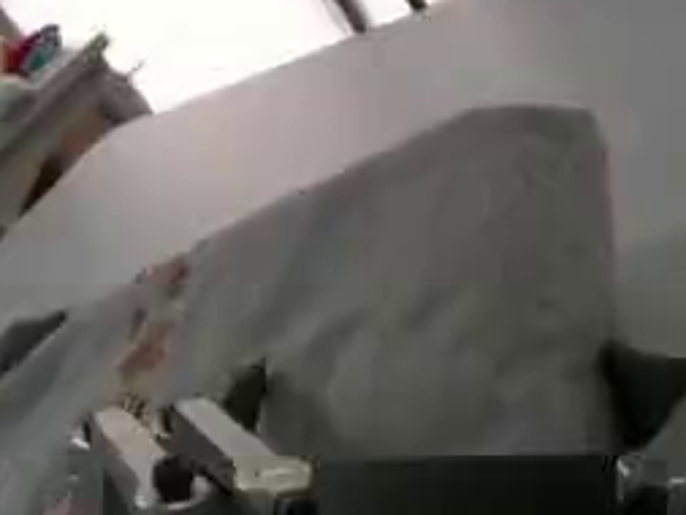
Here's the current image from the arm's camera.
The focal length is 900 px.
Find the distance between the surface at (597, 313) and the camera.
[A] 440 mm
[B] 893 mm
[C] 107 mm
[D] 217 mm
D
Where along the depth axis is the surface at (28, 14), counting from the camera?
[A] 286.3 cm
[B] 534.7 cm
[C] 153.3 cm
A
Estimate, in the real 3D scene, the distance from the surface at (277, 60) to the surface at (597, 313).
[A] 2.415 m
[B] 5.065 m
A
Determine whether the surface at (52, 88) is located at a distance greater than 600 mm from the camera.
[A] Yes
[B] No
A
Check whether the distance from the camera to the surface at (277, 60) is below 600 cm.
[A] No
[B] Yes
B
